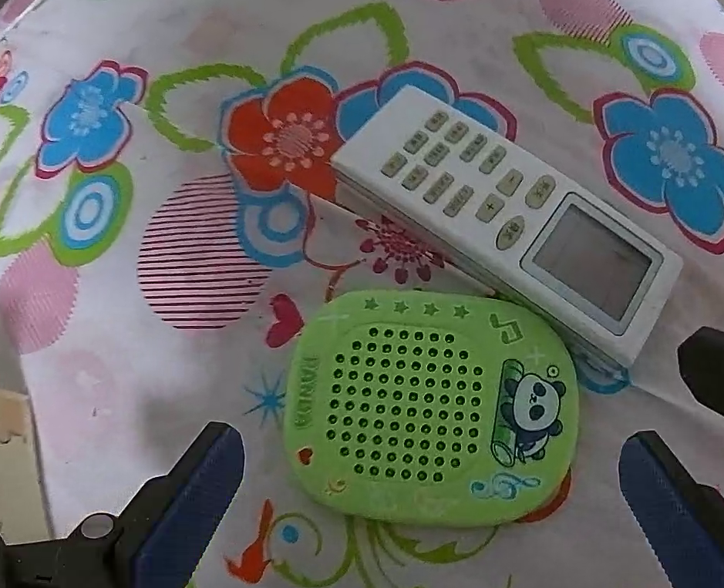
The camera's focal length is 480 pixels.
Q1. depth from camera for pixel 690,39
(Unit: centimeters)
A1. 18.9 cm from the camera.

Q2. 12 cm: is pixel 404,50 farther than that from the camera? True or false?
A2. true

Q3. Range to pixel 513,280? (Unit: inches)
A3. Roughly 5.5 in from the viewpoint.

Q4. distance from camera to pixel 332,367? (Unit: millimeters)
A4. Pixel 332,367 sits about 146 mm away.

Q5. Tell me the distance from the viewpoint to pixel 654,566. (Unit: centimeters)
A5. Roughly 11.8 cm from the viewpoint.

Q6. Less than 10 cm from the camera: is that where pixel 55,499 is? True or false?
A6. false

